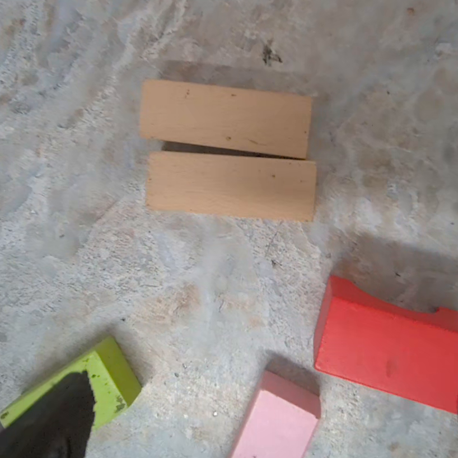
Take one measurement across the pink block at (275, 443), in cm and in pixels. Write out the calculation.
Physical span ≈ 3.0 cm
Edges: (240, 429), (304, 456)
Apparent span = √((304 − 240)² + (456 − 429)²) = 69 px
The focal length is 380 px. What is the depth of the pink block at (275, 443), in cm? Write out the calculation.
Depth = focal length × physical span ÷ apparent span = 380 × 3.0 ÷ 69 = 16.5 cm
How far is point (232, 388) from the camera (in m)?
0.183
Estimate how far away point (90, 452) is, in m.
0.192
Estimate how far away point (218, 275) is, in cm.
18.1
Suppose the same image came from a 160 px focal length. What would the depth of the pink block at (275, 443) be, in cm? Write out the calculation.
Depth = focal length × physical span ÷ apparent span = 160 × 3.0 ÷ 69 = 7.0 cm
